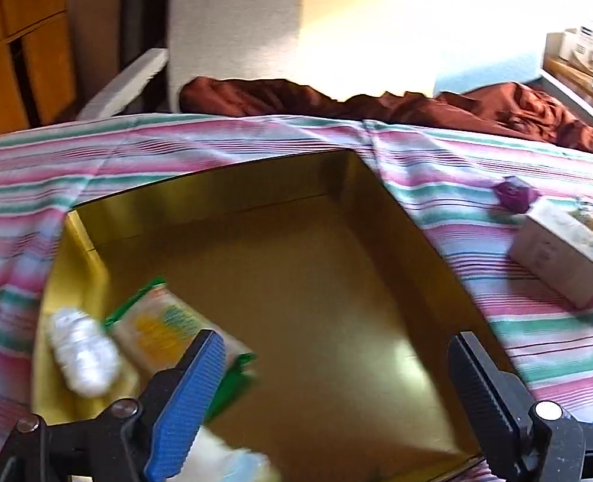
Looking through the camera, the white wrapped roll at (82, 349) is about 20.2cm away.
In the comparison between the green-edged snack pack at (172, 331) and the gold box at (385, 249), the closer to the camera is the green-edged snack pack.
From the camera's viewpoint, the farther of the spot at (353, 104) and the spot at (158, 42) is the spot at (158, 42).
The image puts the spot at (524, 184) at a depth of 33.6cm.
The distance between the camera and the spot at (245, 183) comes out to 32.5cm.
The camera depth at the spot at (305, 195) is 34.8cm.
